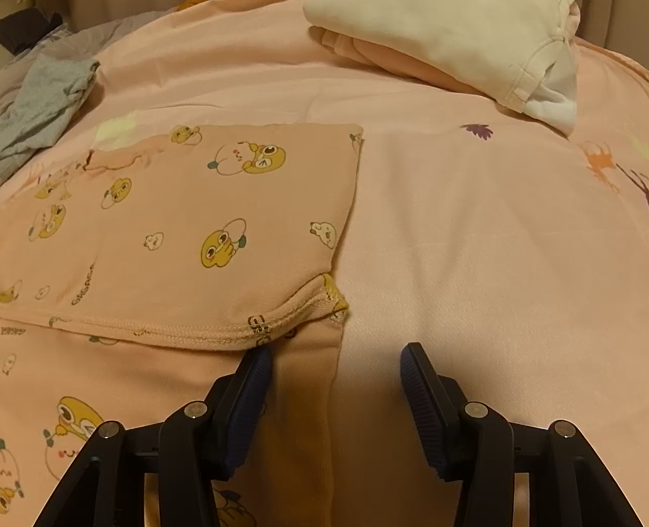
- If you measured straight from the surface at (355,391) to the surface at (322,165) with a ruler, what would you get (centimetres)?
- 12.0 cm
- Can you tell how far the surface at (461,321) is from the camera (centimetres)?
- 11.1 cm
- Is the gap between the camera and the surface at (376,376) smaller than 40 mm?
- no
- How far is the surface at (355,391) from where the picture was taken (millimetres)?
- 100 mm
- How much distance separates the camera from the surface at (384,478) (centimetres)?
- 8.0 cm
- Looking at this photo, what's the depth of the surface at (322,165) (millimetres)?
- 168 mm
